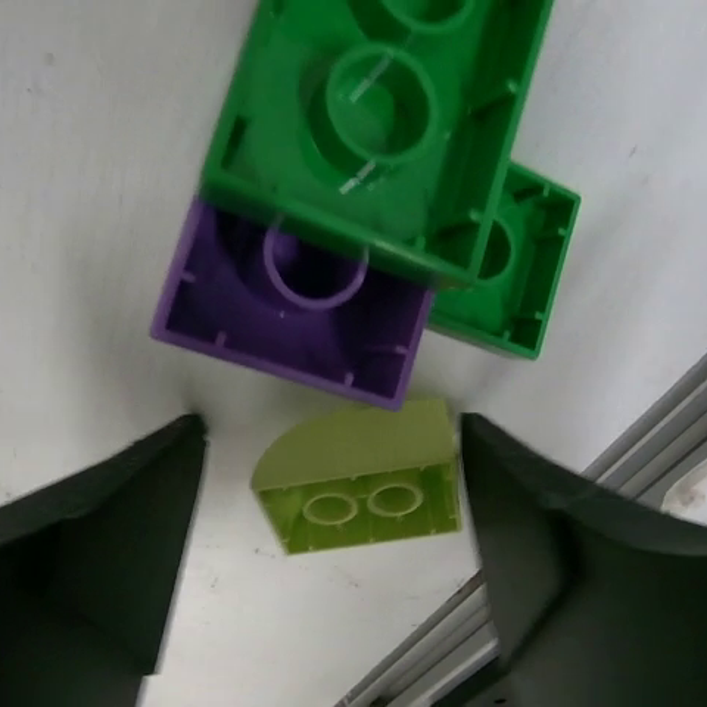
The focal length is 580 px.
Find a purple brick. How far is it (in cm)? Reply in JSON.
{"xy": [302, 304], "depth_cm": 7.0}
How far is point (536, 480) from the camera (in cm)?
9.5
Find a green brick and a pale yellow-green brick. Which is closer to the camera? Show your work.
Green brick: pixel (376, 118), depth ≈ 6.7 cm
Pale yellow-green brick: pixel (361, 479), depth ≈ 14.1 cm
Depths: 6.7 < 14.1
Closer: green brick
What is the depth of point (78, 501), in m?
0.088
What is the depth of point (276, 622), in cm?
22.8
